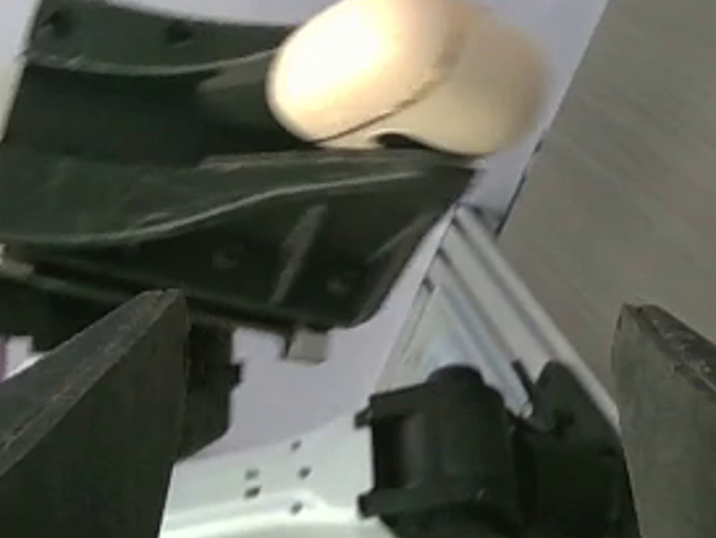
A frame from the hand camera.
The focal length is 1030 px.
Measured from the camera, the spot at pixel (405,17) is 17.9 cm away.
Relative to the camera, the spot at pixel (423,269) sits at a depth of 86.3 cm.
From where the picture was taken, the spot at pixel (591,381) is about 62.6 cm away.
